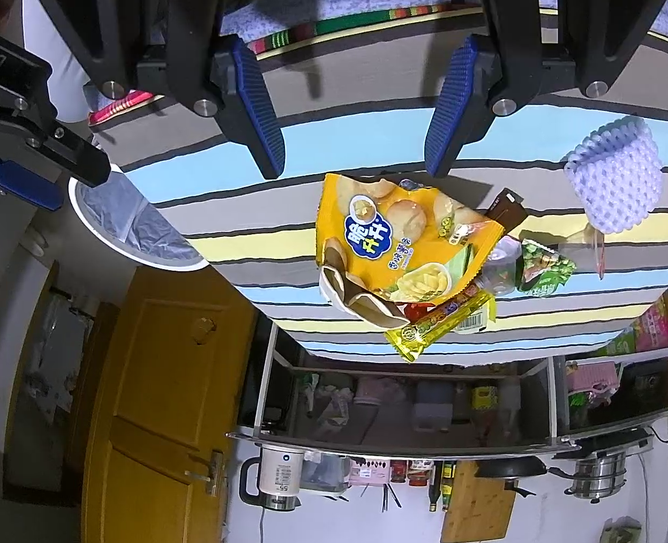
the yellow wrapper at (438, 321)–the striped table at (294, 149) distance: 17.5 cm
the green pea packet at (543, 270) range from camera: 23.3 cm
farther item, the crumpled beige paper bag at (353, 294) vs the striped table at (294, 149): the crumpled beige paper bag
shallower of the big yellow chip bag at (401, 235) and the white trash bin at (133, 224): the big yellow chip bag
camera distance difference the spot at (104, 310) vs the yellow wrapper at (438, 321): 220.3 cm
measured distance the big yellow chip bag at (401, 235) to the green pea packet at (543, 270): 13.1 cm
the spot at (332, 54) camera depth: 13.5 cm
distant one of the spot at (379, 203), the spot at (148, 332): the spot at (148, 332)
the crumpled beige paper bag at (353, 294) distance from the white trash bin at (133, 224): 42.4 cm
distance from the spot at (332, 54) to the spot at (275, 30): 3.3 cm
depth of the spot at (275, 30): 13.1 cm
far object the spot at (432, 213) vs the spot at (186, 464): the spot at (186, 464)
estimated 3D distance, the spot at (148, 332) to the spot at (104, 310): 164.5 cm
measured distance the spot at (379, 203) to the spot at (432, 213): 3.6 cm
